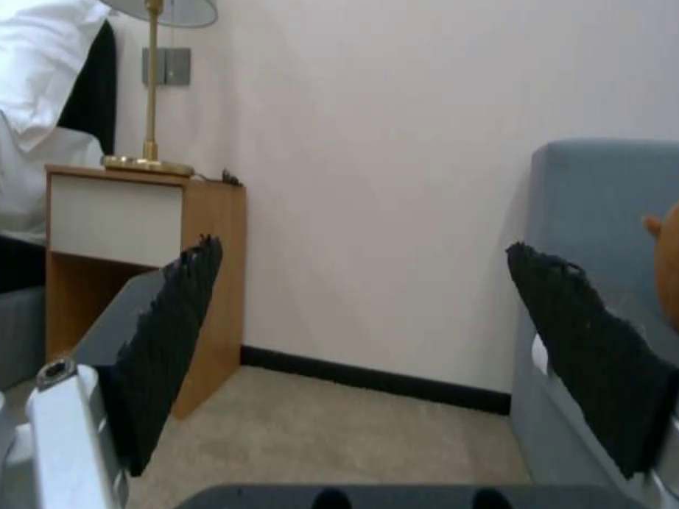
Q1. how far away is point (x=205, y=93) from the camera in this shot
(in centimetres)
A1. 118.1 cm or so.

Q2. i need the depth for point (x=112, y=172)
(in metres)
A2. Estimated at 0.854 m.

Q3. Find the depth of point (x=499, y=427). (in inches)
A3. I'd estimate 38.5 in.

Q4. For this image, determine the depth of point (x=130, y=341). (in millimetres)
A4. 79 mm or so.

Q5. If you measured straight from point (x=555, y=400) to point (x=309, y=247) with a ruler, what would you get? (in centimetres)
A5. 71.7 cm

